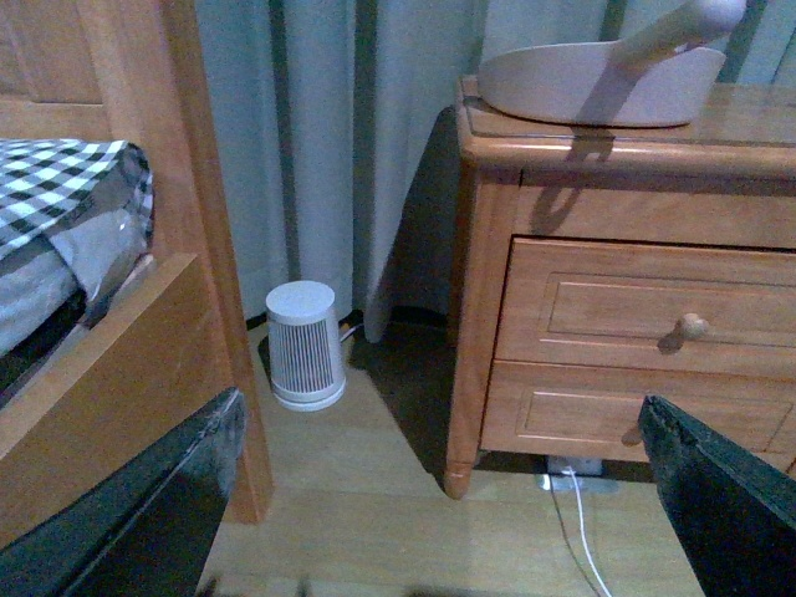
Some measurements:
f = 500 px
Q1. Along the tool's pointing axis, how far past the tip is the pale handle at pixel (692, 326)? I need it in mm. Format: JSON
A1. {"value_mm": 308}

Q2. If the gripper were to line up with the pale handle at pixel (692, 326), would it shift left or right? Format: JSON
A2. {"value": "right"}

